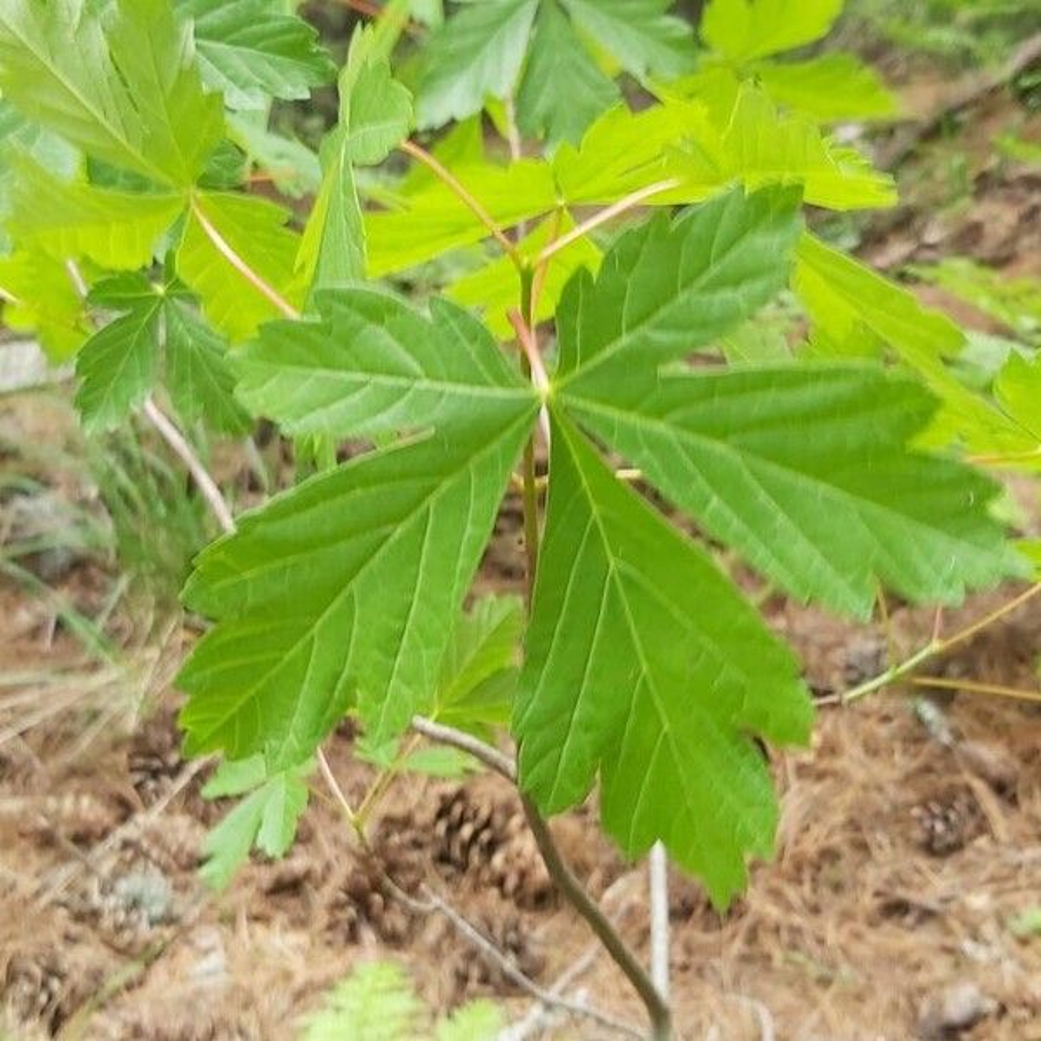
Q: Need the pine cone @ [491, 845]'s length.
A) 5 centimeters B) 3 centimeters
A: A)
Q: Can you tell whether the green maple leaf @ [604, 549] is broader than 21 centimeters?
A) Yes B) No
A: B)
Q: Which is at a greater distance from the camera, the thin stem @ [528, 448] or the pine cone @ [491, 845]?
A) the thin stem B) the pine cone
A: B)
